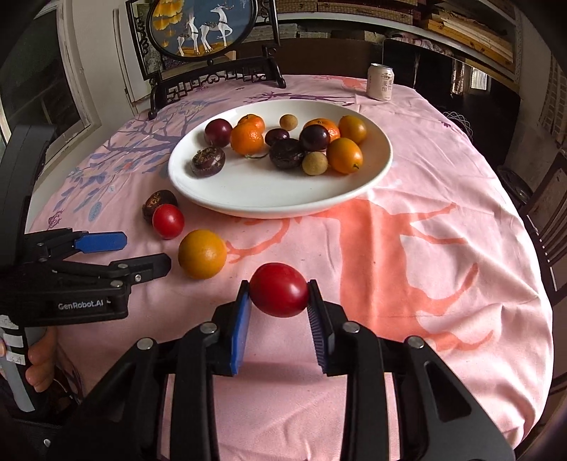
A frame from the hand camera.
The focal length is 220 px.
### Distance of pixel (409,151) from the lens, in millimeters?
250 millimeters

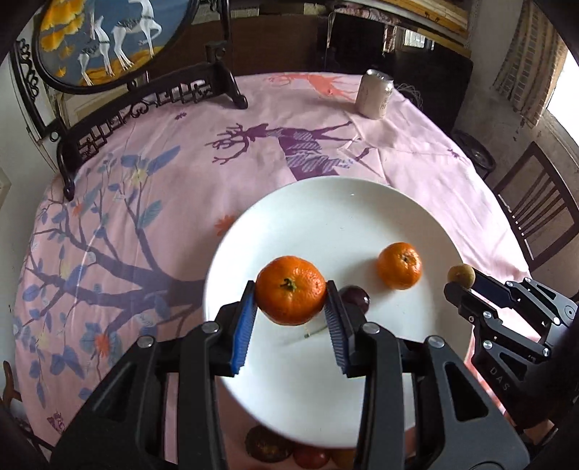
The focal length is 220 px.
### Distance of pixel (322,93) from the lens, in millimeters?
418 millimeters

